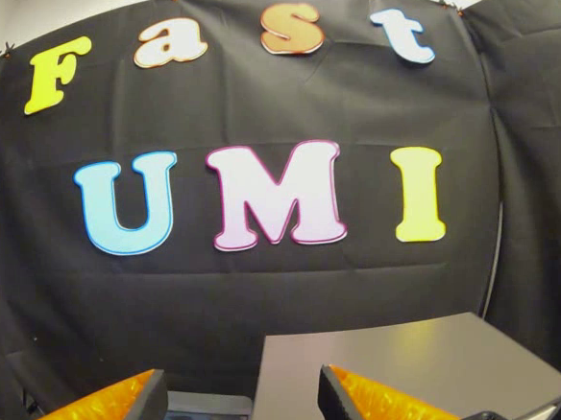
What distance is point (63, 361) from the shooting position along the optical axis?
31.20 inches

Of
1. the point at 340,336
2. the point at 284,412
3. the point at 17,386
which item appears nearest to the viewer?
the point at 284,412

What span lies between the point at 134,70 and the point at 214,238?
26.63 inches

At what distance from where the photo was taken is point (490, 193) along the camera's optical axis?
33.29 inches

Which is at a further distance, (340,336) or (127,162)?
(127,162)

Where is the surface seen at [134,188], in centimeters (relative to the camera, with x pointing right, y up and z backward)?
(-41.1, 7.9, -82.4)

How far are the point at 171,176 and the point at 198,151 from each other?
0.359 ft

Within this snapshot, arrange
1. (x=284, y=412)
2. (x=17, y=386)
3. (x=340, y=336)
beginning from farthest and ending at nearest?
(x=17, y=386)
(x=340, y=336)
(x=284, y=412)

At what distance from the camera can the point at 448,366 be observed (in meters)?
0.31

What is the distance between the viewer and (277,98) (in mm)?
858

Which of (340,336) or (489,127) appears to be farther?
(489,127)

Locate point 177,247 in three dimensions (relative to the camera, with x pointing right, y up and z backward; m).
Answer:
(-0.281, -0.116, -0.822)

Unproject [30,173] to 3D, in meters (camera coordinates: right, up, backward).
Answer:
(-0.819, 0.173, -0.801)

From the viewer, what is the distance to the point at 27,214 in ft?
2.60

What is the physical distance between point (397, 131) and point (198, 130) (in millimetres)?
570

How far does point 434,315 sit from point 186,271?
76.2cm

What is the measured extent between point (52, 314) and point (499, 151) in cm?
161.2

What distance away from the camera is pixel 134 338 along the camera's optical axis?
797 millimetres

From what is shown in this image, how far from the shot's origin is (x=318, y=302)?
2.722 ft

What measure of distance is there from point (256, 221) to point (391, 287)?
439mm

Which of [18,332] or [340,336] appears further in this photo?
[18,332]

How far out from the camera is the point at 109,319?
0.80 meters

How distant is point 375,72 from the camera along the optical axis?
867mm
